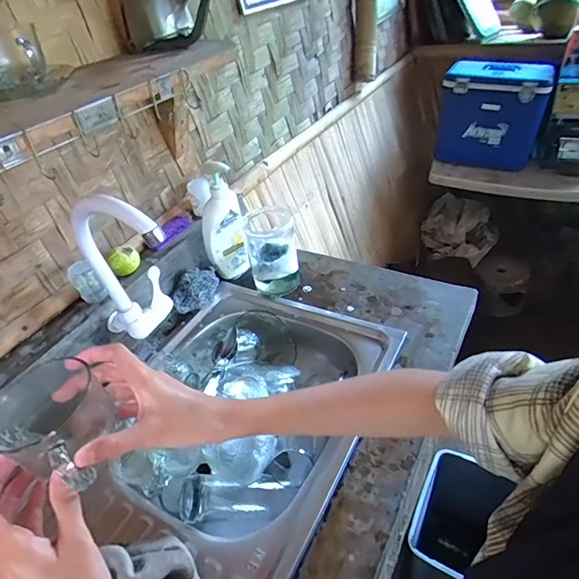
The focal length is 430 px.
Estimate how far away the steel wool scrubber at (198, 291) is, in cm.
84.9
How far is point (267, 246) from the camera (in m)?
0.80
